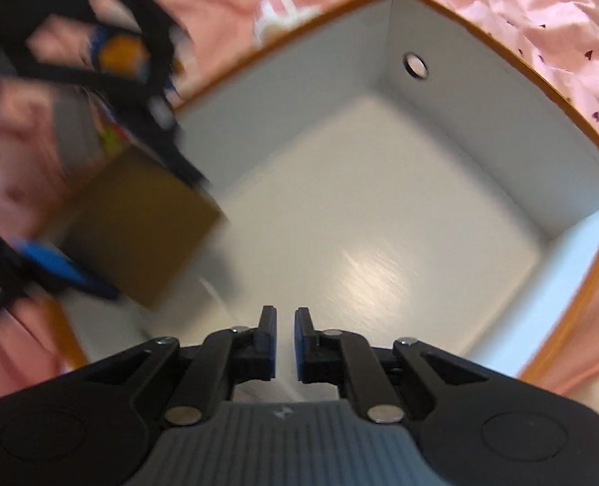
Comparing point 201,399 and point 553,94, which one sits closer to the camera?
point 201,399

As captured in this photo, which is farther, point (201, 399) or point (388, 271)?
point (388, 271)

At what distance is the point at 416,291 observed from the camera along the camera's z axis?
0.839 feet

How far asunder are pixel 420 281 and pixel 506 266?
3.02 inches

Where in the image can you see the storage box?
[576,126]

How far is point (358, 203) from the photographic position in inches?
11.09

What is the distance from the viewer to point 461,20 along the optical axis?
0.592 ft

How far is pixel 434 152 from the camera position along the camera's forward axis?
284 mm

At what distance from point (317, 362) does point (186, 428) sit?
46 millimetres

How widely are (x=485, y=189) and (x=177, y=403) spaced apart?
288mm

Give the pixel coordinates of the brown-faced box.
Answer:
[143, 223]

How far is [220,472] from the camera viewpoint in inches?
1.61

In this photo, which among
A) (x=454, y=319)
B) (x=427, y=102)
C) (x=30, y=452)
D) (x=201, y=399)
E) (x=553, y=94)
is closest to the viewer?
(x=30, y=452)

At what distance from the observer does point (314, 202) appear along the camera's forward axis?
11.07 inches

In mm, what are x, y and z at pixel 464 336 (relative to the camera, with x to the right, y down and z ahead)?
(127, 72, 238)

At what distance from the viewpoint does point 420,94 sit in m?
0.275

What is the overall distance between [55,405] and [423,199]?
28.0 cm

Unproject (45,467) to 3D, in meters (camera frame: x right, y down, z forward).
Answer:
(-0.038, 0.035, 0.034)

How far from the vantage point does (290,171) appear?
11.26 inches
